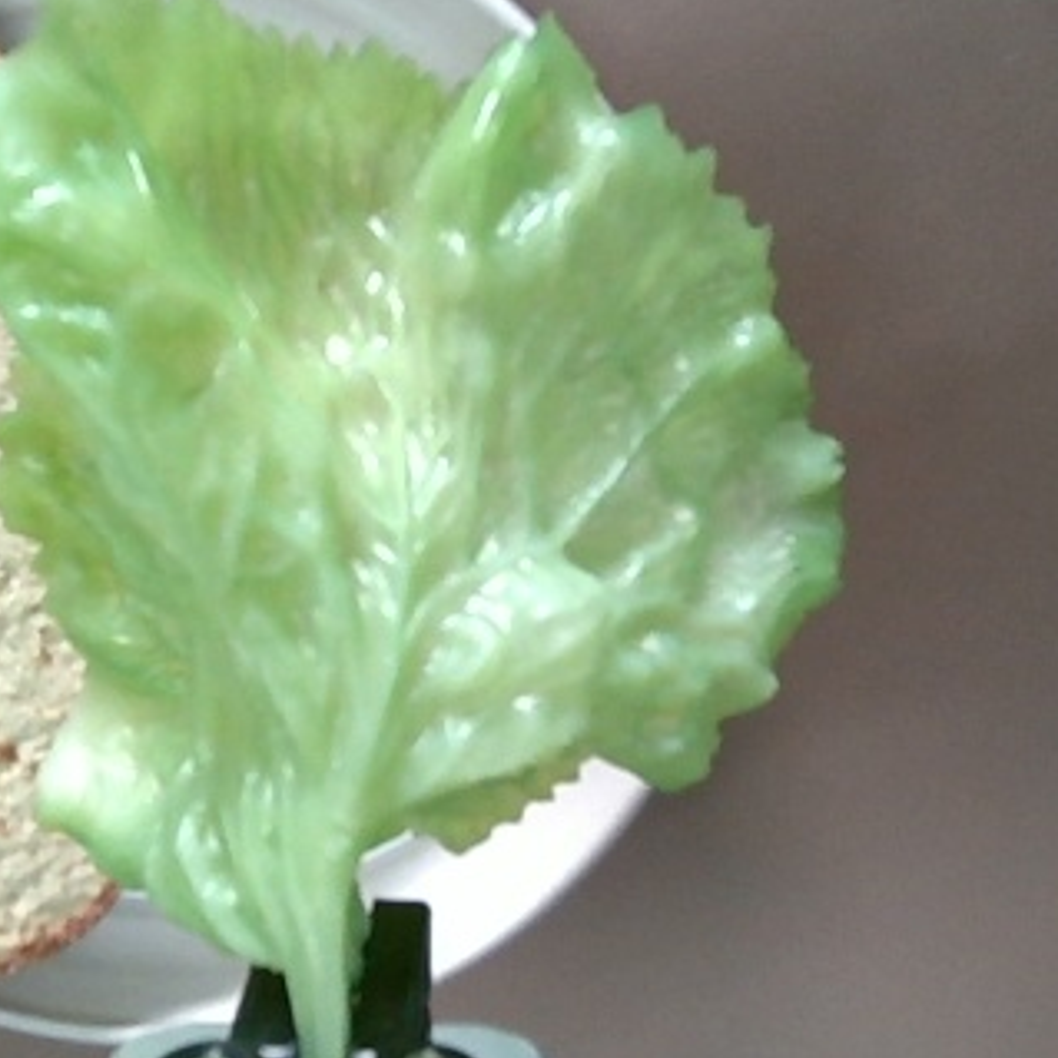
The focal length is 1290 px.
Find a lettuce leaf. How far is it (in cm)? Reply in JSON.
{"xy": [383, 475], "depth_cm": 12.4}
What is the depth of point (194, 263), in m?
0.122
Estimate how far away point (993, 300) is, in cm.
21.2
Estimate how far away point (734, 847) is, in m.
0.243
